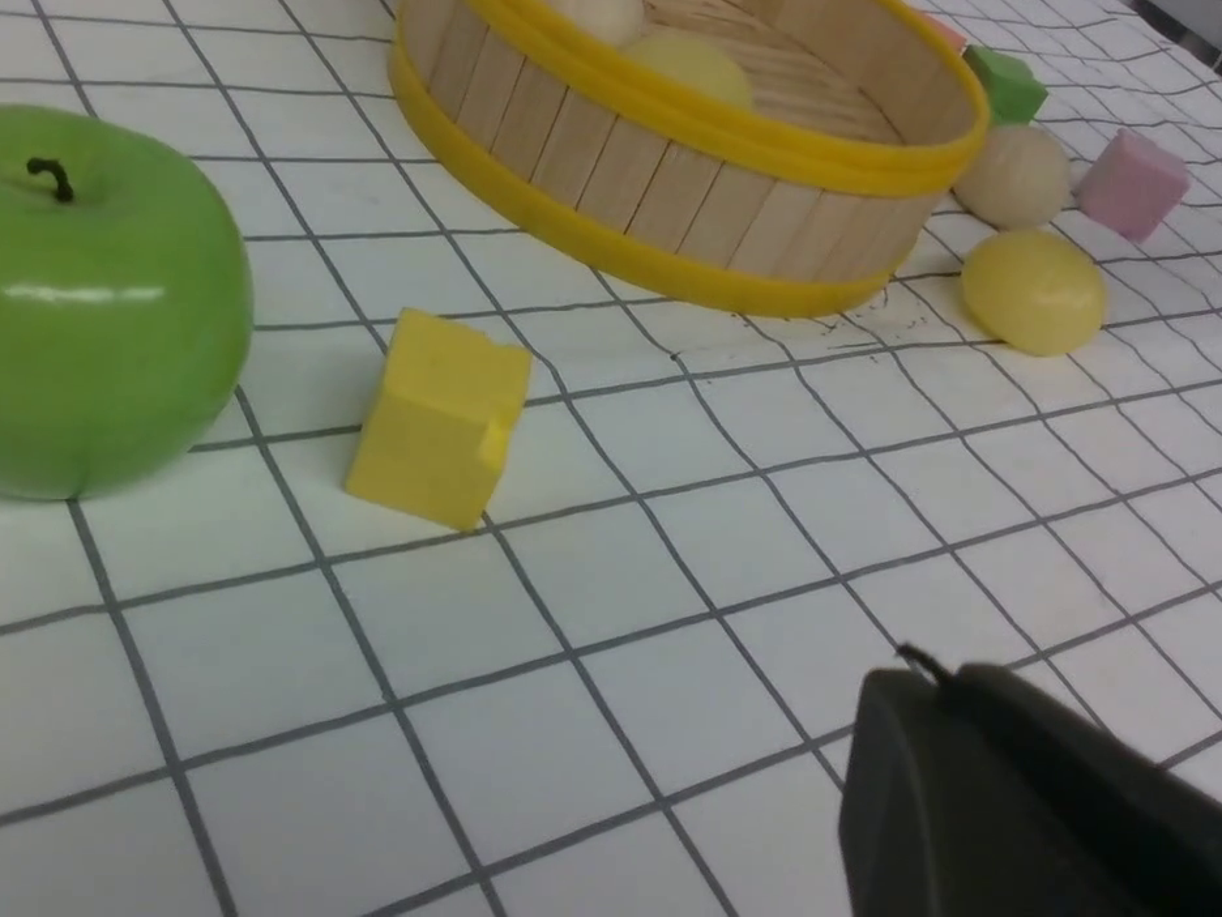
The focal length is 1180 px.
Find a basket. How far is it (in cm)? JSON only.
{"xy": [746, 209], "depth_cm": 36.8}
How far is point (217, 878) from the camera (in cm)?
21.0
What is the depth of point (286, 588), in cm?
25.8
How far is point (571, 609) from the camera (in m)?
0.28
